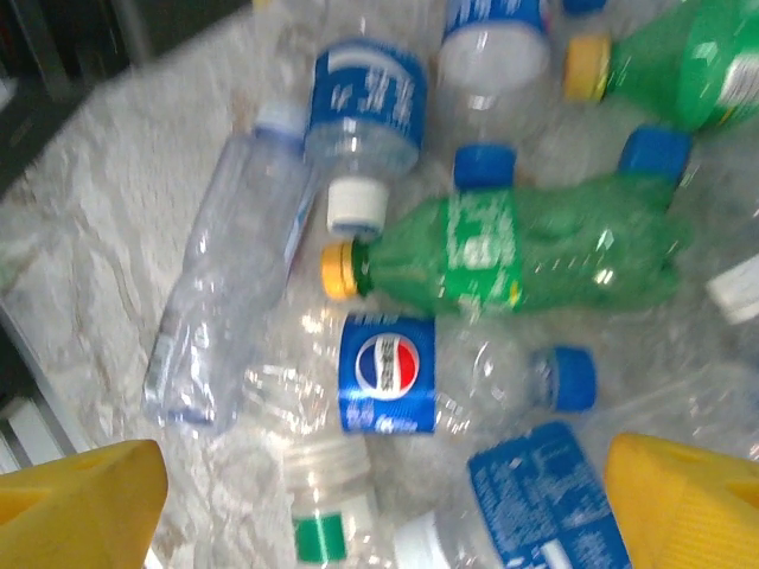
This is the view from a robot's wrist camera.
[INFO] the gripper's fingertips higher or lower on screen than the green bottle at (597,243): lower
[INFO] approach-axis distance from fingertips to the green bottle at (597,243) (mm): 109
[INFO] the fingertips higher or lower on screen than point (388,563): higher
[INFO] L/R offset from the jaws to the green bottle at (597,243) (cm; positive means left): -8.8
